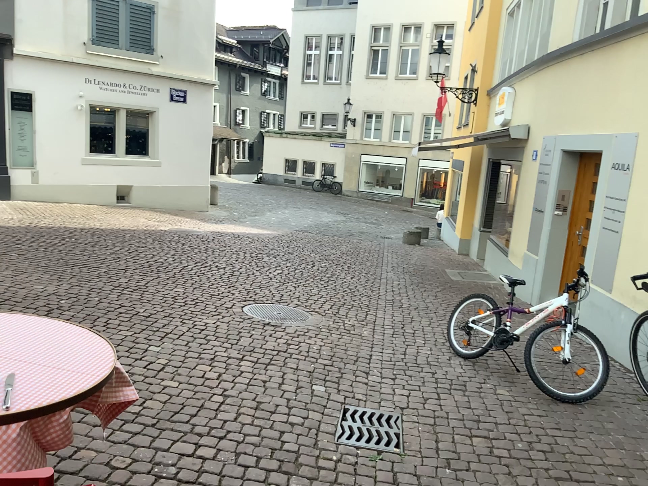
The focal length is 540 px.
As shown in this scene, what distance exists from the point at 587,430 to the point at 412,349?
5.59ft

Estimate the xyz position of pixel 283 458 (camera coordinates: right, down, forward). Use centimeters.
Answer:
(-18, 109, 273)

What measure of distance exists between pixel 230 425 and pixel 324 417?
1.99 feet

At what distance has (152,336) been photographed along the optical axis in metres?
4.26

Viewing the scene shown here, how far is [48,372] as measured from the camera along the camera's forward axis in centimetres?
153

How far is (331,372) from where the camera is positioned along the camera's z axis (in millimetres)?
4098

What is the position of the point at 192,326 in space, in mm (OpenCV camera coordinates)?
(-1088, 717, 4645)

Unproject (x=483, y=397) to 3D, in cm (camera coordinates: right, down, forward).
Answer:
(118, 111, 387)

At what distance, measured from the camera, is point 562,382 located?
413cm

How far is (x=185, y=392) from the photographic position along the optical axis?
3350mm

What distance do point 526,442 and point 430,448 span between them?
606mm

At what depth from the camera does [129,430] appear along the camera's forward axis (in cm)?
278

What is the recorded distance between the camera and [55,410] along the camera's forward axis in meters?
1.40

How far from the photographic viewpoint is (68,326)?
72.5 inches

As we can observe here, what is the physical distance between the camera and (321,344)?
4.70 meters
